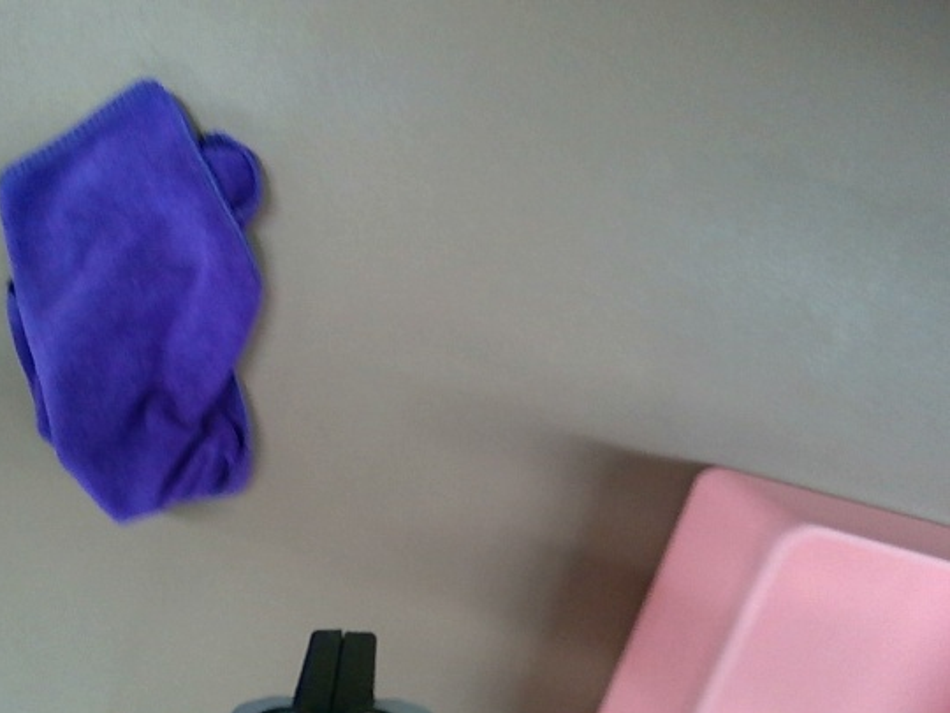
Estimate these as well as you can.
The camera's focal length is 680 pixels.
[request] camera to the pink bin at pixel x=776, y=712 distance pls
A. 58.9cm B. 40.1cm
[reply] B.
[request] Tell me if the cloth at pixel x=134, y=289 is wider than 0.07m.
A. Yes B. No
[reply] A.
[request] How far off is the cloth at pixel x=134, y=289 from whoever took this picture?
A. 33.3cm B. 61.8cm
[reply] A.
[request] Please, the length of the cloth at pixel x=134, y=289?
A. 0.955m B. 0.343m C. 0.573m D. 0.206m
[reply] D.
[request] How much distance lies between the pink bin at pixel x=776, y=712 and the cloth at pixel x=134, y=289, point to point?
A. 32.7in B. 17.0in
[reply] B.
